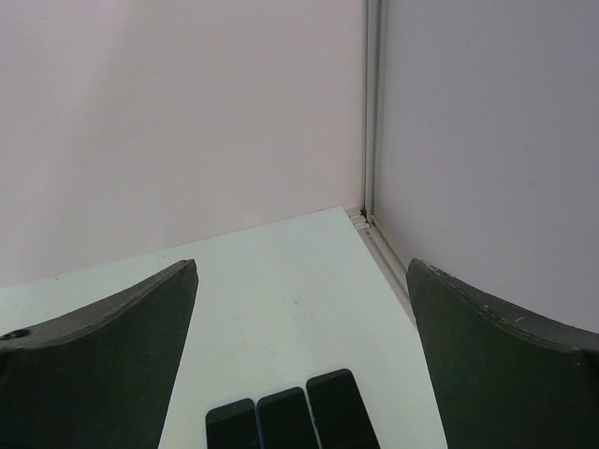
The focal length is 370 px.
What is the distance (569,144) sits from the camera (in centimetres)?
32.7

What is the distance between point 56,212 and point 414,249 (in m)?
0.656

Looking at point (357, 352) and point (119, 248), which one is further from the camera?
point (119, 248)

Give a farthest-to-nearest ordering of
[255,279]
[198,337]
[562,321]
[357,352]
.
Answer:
[255,279] → [198,337] → [357,352] → [562,321]

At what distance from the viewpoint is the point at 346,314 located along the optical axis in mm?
611

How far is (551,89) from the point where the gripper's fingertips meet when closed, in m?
0.327

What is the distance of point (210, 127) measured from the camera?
639 mm

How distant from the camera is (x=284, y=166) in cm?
72.6

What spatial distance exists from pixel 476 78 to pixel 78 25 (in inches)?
20.85

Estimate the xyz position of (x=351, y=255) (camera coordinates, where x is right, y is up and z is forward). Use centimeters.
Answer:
(9.2, -5.5, 70.9)

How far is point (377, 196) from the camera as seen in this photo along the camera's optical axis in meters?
0.769

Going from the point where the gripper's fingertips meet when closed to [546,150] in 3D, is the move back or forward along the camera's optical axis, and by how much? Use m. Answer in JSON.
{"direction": "forward", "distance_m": 0.202}

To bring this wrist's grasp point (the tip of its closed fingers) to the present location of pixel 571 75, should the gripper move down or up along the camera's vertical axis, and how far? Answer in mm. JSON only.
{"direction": "up", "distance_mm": 148}

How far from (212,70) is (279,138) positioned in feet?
0.549

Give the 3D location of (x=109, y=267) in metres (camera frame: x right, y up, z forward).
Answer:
(-0.398, -0.081, 0.743)

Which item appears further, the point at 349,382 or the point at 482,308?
the point at 349,382

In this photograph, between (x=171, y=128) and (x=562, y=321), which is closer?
(x=562, y=321)

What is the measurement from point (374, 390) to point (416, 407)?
0.059m

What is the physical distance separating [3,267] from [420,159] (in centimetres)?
80.0

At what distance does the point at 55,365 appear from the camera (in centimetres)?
6.7

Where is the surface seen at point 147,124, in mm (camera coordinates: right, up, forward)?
(-261, 172, 608)

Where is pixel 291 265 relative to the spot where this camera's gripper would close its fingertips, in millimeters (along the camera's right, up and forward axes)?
(-22, -55, 555)

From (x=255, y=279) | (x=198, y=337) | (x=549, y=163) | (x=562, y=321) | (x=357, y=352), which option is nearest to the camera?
(x=549, y=163)

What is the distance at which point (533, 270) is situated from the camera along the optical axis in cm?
39.9

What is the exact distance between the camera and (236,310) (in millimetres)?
637

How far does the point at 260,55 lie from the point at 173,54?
0.134 meters

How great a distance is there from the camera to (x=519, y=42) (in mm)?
353
